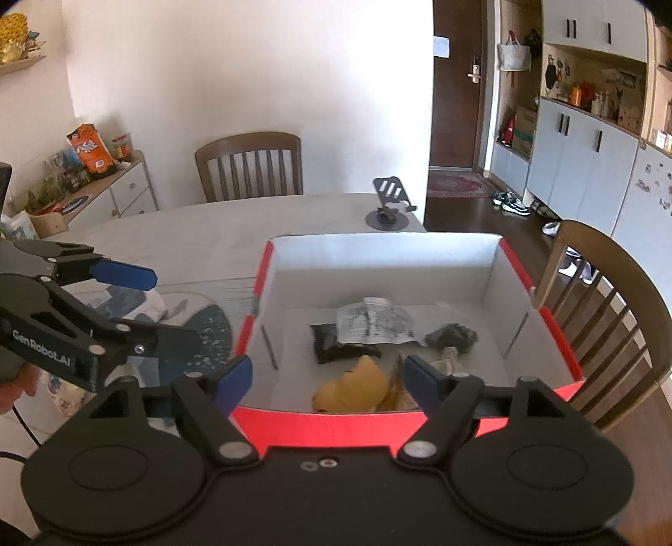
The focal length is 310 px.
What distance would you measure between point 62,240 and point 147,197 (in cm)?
64.3

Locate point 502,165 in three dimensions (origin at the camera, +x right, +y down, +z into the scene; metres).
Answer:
(1.619, -1.143, 2.454)

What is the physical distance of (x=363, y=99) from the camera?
110.0 cm

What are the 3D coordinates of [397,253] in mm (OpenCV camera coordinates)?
(79, -40, 356)

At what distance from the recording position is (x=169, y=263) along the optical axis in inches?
20.40

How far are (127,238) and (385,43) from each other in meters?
1.135

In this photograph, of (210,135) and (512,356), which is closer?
(512,356)

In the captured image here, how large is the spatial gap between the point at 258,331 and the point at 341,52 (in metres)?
1.184

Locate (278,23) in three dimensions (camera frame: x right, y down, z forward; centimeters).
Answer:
(-19.6, -101.0, 86.8)

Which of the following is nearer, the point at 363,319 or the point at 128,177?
the point at 363,319

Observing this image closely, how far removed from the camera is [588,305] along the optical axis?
1331mm

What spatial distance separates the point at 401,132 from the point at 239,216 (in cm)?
90.7

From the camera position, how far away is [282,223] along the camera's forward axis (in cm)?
59.5

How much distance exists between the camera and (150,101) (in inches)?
39.58

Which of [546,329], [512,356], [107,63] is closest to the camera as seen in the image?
[546,329]

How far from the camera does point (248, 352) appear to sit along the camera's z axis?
0.755 ft

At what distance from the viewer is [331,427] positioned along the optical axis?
0.199 metres

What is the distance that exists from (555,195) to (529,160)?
0.406 meters

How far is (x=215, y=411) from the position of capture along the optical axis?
7.0 centimetres

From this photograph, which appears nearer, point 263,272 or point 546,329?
point 546,329

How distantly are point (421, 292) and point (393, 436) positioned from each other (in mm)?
220

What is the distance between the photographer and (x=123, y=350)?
0.124 meters

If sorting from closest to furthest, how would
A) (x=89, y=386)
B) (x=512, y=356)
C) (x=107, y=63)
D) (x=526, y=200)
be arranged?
(x=89, y=386), (x=512, y=356), (x=107, y=63), (x=526, y=200)
